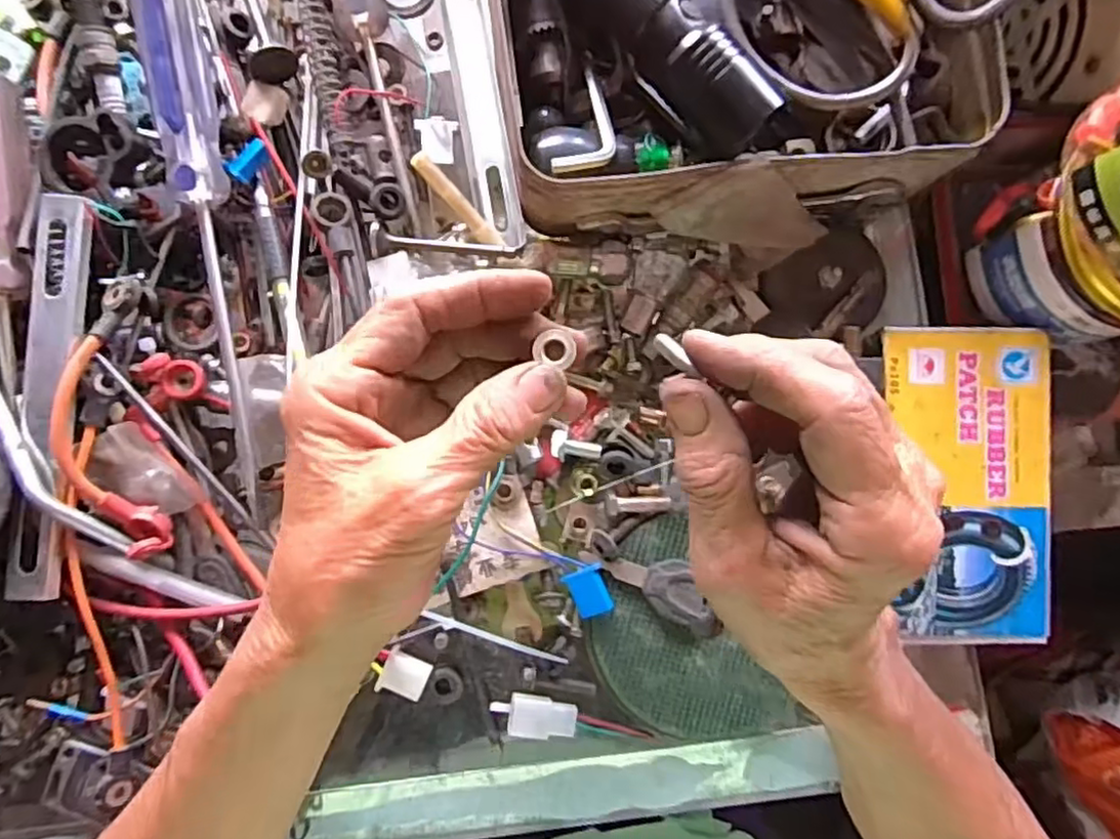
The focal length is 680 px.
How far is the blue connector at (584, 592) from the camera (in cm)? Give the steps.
Edge pixels: (578, 566), (598, 617)
Actual size ≈ 2.5 cm
Apparent size = √((598 - 578)² + (617 - 566)²) = 55 px
Distance = focal length · actual size / apparent size = 680 · 2.5 / 55 = 30.9 cm
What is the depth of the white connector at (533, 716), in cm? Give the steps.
Edge pixels: (489, 710), (577, 721)
Actual size ≈ 4.0 cm
Apparent size = √((577 - 489)² + (721 - 710)²) = 89 px
Distance = focal length · actual size / apparent size = 680 · 4.0 / 89 = 30.6 cm
